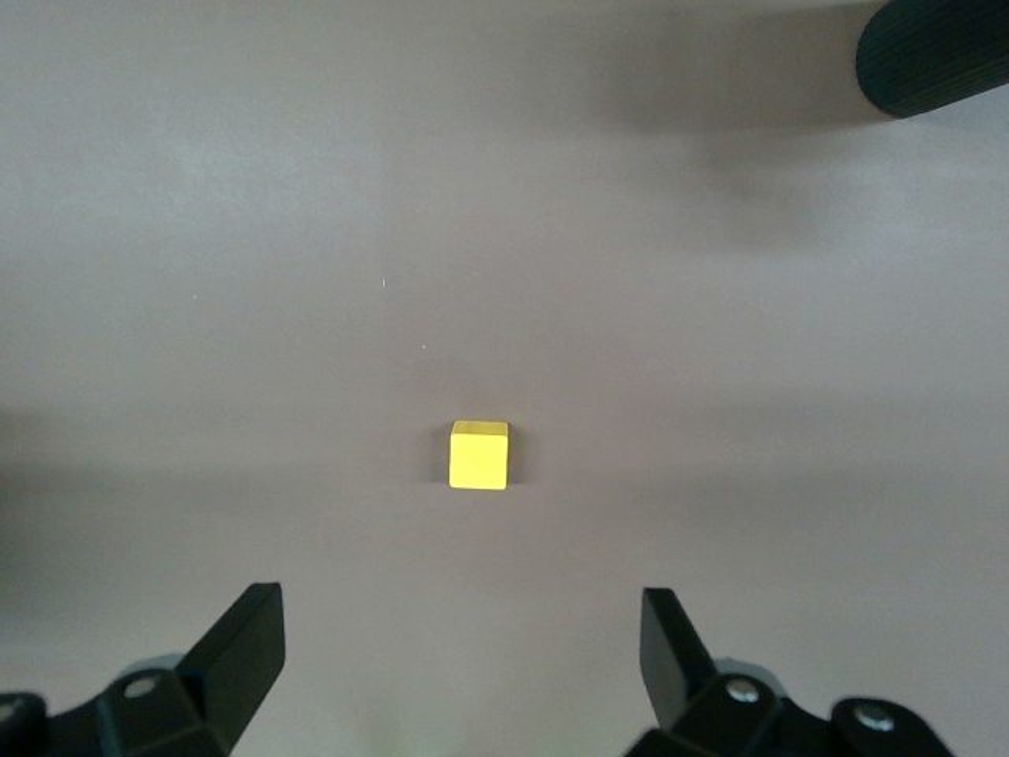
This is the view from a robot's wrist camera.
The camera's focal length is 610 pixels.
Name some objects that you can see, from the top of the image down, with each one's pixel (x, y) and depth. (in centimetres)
1. dark green cylinder: [915, 57]; 43.5 cm
2. yellow cube: [478, 450]; 52.8 cm

